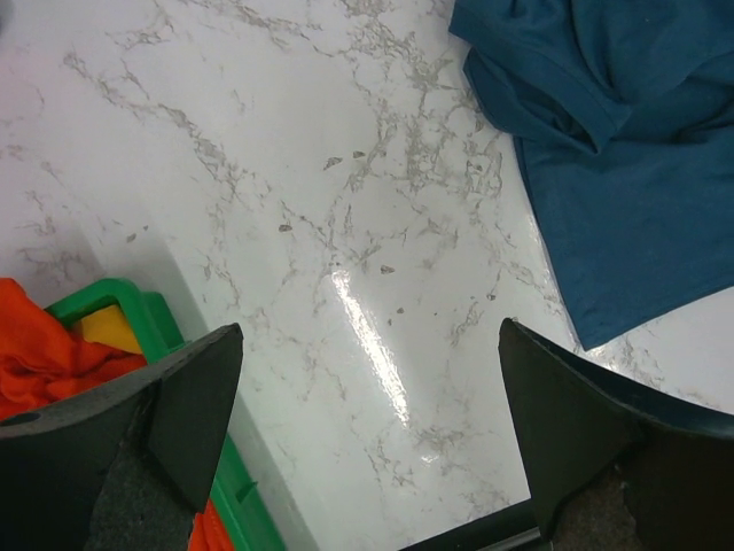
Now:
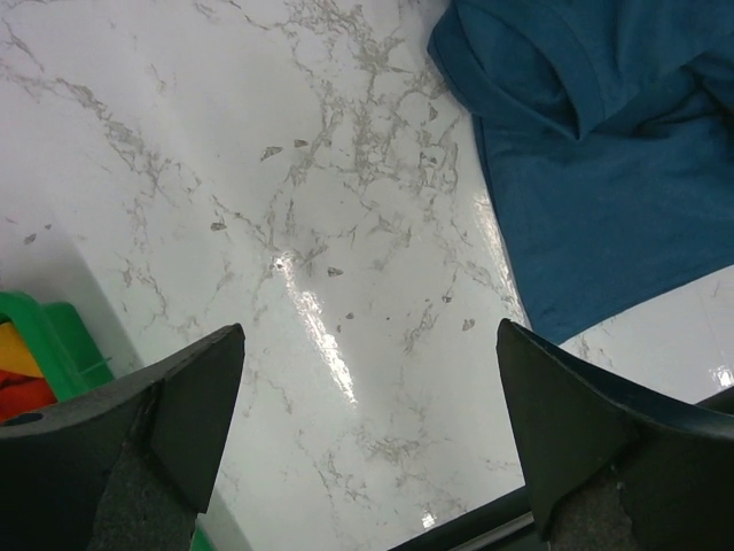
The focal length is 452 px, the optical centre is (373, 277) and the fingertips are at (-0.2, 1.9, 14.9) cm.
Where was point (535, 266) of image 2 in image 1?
[575, 267]
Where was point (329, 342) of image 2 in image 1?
[381, 334]
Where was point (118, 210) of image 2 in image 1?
[202, 214]
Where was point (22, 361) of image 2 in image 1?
[124, 338]
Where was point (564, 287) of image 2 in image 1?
[606, 288]
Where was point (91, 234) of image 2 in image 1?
[179, 234]
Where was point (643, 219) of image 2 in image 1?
[685, 222]
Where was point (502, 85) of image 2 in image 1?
[525, 106]
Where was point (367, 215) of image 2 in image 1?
[417, 218]
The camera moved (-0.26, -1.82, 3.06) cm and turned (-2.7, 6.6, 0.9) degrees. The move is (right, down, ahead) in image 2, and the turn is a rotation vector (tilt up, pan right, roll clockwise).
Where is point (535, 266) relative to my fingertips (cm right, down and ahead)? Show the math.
In image 1: (575, 267)
Lens distortion: small
Without the rotation = (575, 267) rotated by (2.7, -6.6, -0.9) degrees = (515, 244)
Parallax in y = 244 - 266 = -22 px
Pixels from centre = 244 - 277 = -33 px
Depth = (focal length × move down - pixels from centre × move ahead) / parallax = (452 × (-1.82) - (-33) × 3.06) / (-22) = (-822.64 - (-100.98)) / (-22) = -721.66 / (-22) = 32.8 cm
Right of the camera = (x - centre x) × depth / focal length = (535 - 373) × 32.8 / 452 = 11.8 cm
Down from the camera = (y - centre y) × depth / focal length = (266 - 277) × 32.8 / 452 = -0.8 cm
Offset = (right, down, depth) - fingertips = (11.8, -0.8, 32.8) - (-0.2, 1.9, 14.9) = (12.0, -2.7, 17.9) cm
If I closed now, would that point be between the fingertips? no
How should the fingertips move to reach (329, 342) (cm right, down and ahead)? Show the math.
In image 1: (381, 334)
Lens distortion: small
Without the rotation = (381, 334) rotated by (2.7, -6.6, -0.9) degrees = (330, 313)
Parallax in y = 313 - 342 = -29 px
Pixels from centre = 313 - 277 = 36 px
Depth = (focal length × move down - pixels from centre × move ahead) / parallax = (452 × (-1.82) - 36 × 3.06) / (-29) = (-822.64 - 110.16) / (-29) = -932.8 / (-29) = 32.2 cm
Right of the camera = (x - centre x) × depth / focal length = (329 - 373) × 32.2 / 452 = -3.1 cm
Down from the camera = (y - centre y) × depth / focal length = (342 - 277) × 32.2 / 452 = 4.6 cm
Offset = (right, down, depth) - fingertips = (-3.1, 4.6, 32.2) - (-0.2, 1.9, 14.9) = (-2.9, 2.7, 17.3) cm
If I closed now, would that point be between the fingertips? no
